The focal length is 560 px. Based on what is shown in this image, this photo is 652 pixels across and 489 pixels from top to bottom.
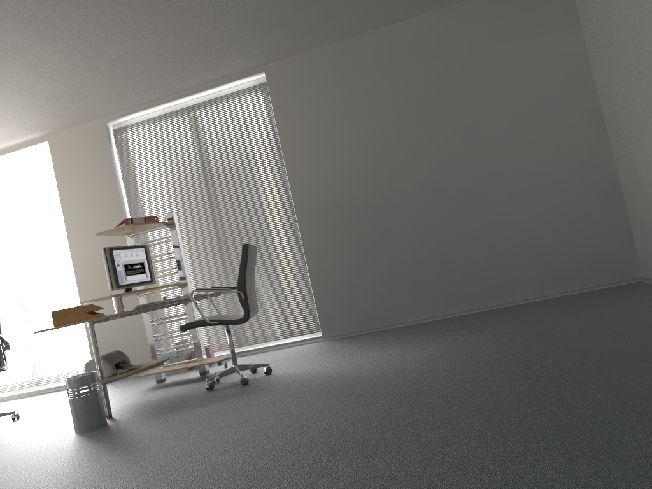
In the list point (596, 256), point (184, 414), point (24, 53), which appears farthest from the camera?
point (596, 256)

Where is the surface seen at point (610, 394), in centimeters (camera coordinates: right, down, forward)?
(111, 58, 219)

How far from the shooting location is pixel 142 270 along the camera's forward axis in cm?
512

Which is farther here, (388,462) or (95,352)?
(95,352)

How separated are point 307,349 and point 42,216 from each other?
12.7 ft

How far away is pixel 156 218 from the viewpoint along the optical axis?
5.23 m

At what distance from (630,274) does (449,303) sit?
1.65 meters

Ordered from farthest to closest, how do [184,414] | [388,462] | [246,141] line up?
[246,141], [184,414], [388,462]

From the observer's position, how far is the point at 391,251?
5716 millimetres

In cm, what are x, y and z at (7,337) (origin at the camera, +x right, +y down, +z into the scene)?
(-401, 117, 710)

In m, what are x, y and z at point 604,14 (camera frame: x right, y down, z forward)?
(2.24, -1.85, 4.54)

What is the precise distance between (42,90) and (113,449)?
3836 millimetres

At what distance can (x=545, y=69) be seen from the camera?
5340mm

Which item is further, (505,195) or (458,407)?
(505,195)

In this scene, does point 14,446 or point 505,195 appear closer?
point 14,446

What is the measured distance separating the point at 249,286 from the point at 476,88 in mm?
2964

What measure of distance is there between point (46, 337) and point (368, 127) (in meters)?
4.69

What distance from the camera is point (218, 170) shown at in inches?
246

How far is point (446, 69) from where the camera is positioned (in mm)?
5568

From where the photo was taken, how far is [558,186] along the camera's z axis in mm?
5323

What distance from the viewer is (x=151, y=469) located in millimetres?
2551

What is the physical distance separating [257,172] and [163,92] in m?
1.35

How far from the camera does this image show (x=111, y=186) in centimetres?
650
